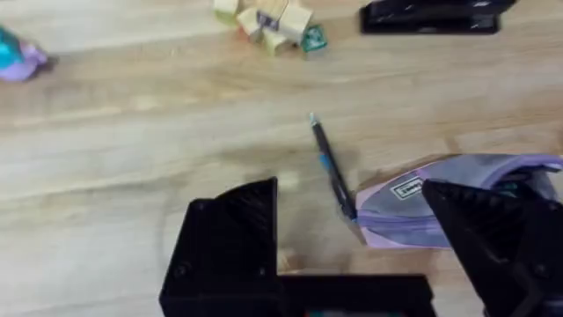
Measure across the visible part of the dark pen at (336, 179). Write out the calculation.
Physical span ≈ 14.4 cm
Endpoints: (309, 116), (355, 221)
Span in the image = √((355 − 309)² + (221 − 116)²) = 115 px
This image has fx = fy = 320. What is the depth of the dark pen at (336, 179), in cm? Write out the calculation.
Distance = focal length × physical span / span in the image = 320 × 14.4 / 115 = 40.1 cm
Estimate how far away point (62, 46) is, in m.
0.421
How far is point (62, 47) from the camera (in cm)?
42.1
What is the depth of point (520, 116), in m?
0.420
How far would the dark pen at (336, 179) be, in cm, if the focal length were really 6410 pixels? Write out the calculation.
Distance = focal length × physical span / span in the image = 6410 × 14.4 / 115 = 802.6 cm
